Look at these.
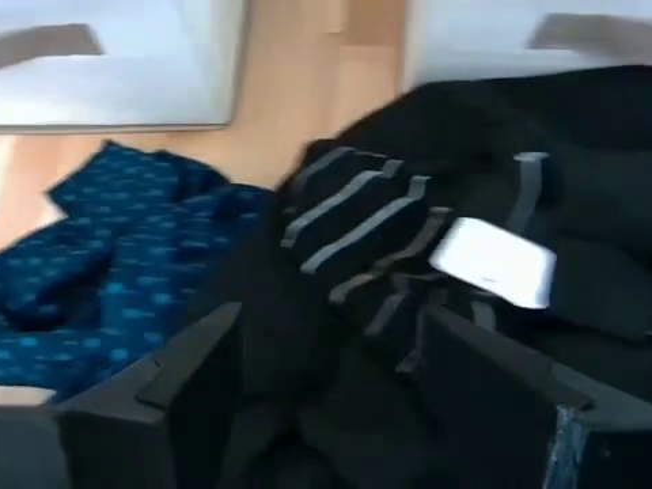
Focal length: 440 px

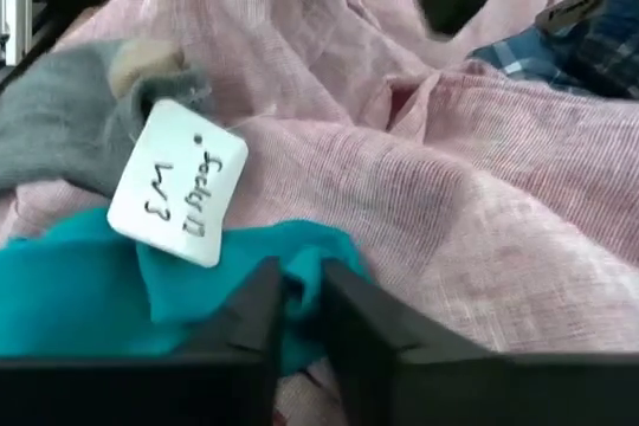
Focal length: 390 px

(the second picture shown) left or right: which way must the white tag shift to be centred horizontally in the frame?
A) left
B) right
B
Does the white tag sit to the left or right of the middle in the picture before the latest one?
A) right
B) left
A
